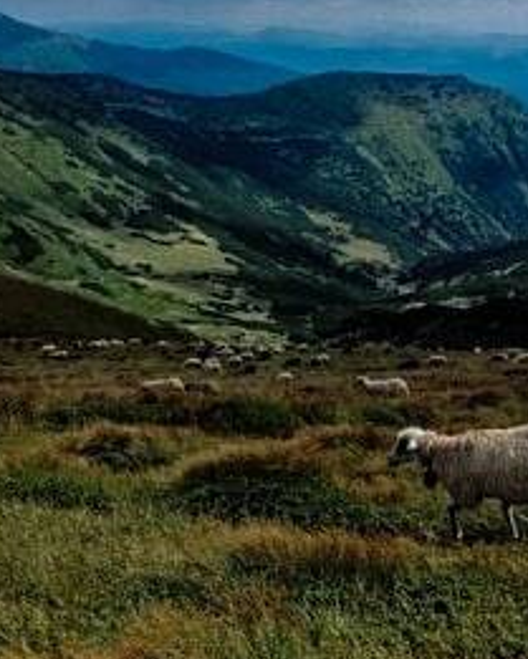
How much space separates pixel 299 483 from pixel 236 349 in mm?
55411

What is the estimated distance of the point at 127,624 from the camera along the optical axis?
10742 mm

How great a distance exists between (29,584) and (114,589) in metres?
0.97

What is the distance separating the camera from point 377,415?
2744 centimetres

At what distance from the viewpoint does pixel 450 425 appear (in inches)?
1044

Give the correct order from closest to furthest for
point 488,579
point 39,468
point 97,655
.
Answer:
point 97,655, point 488,579, point 39,468

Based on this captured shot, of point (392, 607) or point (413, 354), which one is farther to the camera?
point (413, 354)

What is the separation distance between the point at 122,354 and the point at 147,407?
122 feet

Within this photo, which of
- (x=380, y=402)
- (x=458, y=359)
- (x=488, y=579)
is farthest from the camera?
(x=458, y=359)

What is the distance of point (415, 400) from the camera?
32.0 m

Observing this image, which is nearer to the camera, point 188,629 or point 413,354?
point 188,629

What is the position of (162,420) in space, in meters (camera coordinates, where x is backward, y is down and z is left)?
(-25.30, 2.05, 2.26)

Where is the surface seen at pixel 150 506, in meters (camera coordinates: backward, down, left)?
(-16.12, 2.53, 1.62)

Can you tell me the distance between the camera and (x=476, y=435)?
15.4 meters

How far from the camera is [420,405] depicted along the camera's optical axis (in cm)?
3044

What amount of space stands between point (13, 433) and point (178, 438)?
3.96 meters

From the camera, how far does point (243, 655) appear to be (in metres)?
9.77

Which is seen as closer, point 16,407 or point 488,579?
point 488,579

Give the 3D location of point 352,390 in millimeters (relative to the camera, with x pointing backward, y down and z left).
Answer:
(-36108, 1955, -2835)

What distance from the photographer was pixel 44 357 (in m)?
60.3

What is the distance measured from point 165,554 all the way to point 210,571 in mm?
833

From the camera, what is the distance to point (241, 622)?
10.7m

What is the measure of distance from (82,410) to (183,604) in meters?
15.4
